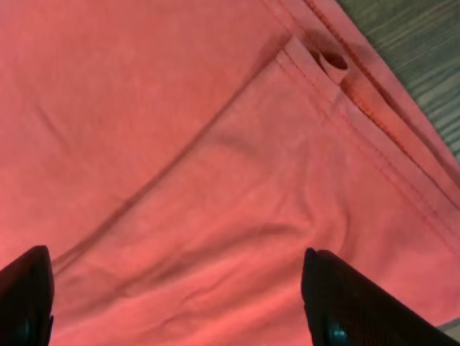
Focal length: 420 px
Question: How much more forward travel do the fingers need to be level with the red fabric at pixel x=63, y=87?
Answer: about 16.2 centimetres

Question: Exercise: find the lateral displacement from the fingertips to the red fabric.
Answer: left by 7.5 centimetres

